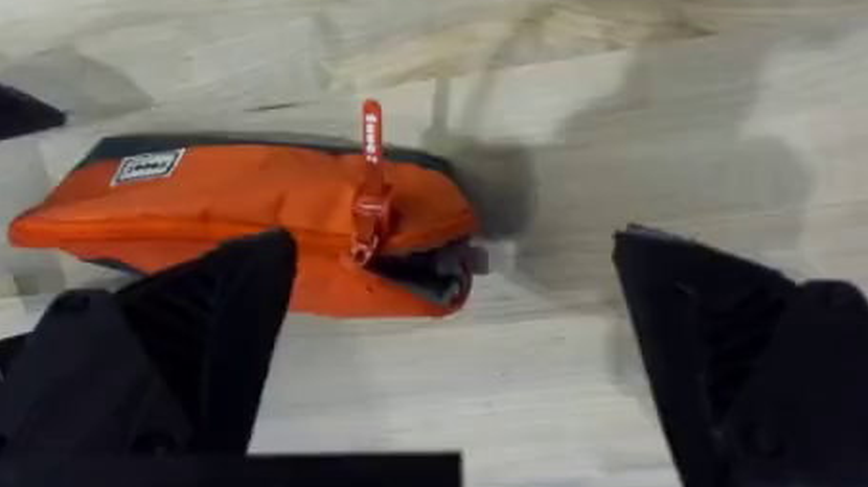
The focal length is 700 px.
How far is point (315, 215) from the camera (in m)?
0.31
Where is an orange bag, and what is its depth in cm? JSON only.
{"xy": [163, 192], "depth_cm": 32.9}
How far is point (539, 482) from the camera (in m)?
0.39
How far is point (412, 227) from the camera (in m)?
0.31
